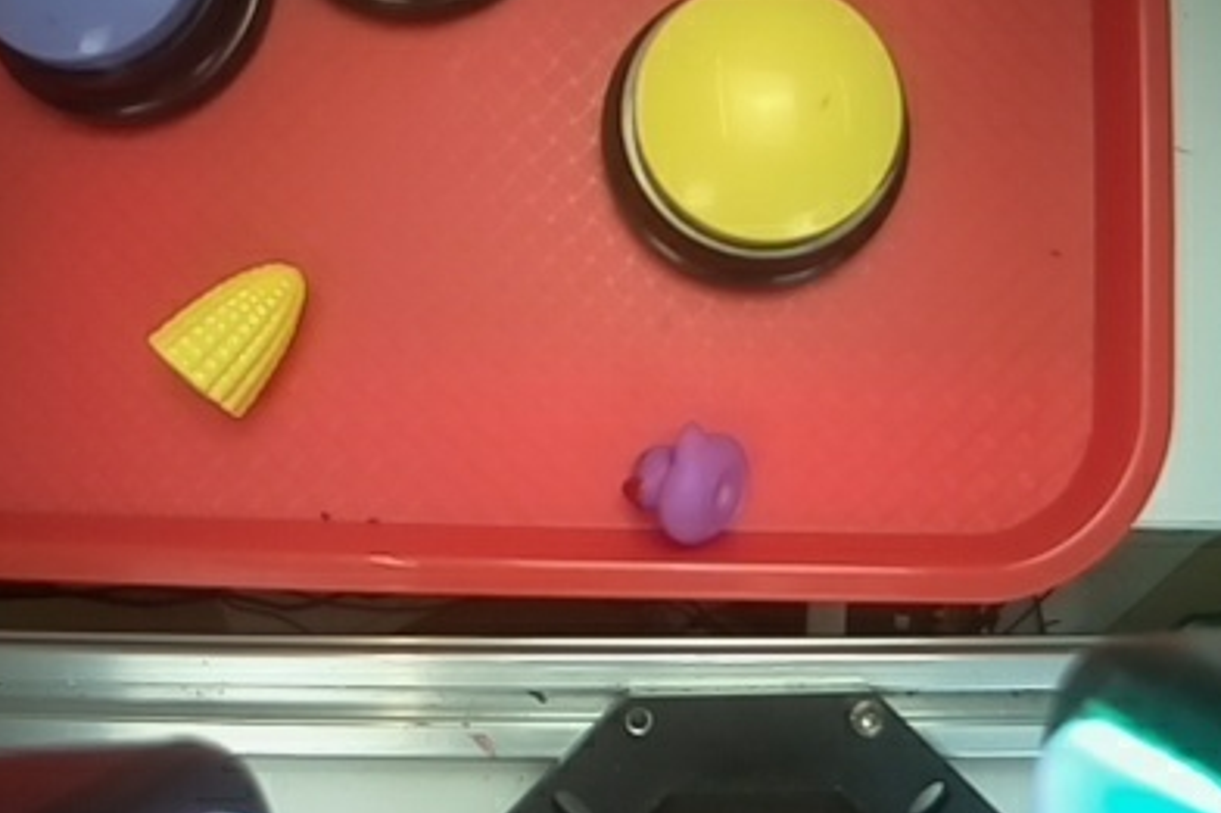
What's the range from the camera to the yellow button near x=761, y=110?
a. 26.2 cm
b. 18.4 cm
a
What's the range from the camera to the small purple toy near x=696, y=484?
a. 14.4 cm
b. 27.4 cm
b
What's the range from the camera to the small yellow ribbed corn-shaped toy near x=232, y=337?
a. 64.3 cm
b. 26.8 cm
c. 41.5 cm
b
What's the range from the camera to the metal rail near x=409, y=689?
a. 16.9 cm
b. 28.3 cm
b
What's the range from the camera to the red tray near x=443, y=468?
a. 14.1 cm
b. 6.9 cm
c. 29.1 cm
c
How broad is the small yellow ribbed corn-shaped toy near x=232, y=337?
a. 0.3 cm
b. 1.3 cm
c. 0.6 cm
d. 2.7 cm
d
